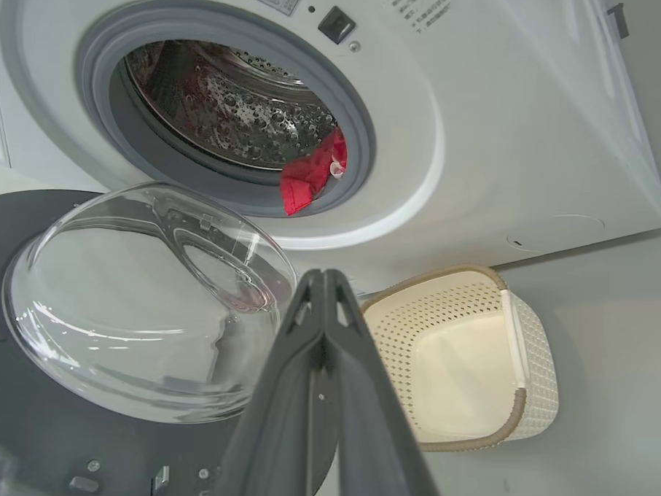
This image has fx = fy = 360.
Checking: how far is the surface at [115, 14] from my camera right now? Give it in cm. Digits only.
31.3
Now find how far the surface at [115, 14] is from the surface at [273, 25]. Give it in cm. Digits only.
14.6
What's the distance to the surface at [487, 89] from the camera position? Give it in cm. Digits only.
30.2
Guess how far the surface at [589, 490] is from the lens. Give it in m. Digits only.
0.394
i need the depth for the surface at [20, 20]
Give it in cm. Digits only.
32.0
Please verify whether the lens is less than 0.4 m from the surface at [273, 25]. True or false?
true
